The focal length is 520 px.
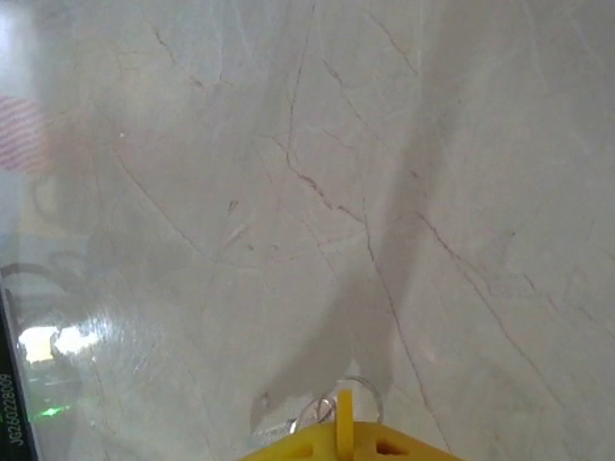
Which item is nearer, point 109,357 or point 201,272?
point 201,272

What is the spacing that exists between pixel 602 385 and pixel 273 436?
8.9 centimetres

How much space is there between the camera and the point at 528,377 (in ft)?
0.301

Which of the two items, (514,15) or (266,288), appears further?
(266,288)

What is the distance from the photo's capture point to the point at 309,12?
0.144 m

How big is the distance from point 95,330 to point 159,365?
0.195ft

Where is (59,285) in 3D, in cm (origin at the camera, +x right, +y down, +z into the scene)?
(-12.7, 2.9, 27.0)

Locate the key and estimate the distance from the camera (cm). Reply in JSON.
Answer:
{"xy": [344, 406], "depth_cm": 9.2}

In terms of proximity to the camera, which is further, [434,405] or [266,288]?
[266,288]

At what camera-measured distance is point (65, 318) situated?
0.261 meters

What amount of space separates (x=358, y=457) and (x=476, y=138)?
0.066m

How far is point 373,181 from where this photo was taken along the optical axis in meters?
0.123

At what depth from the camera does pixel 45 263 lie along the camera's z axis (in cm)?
28.7

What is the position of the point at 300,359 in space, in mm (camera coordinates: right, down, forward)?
(-2, 34, 137)

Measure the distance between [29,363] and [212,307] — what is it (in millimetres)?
188

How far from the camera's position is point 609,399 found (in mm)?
82

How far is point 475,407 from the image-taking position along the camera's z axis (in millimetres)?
99

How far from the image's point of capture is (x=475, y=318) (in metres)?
0.101
